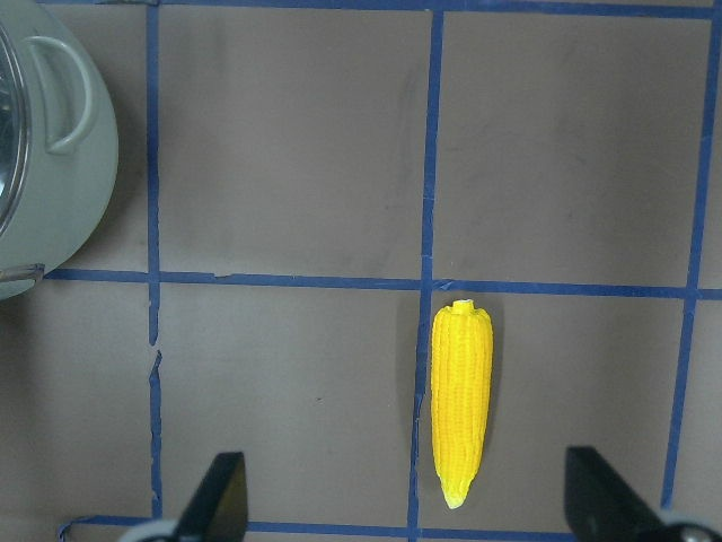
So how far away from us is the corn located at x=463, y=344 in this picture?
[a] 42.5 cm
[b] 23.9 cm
[a] 42.5 cm
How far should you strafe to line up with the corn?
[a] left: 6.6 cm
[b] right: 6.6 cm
[b] right: 6.6 cm
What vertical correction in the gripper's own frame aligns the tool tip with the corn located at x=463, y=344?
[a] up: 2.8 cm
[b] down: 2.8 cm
[b] down: 2.8 cm
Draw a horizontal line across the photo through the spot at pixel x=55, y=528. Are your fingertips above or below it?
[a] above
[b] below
[a] above
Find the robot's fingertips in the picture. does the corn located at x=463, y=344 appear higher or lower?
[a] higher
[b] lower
[a] higher
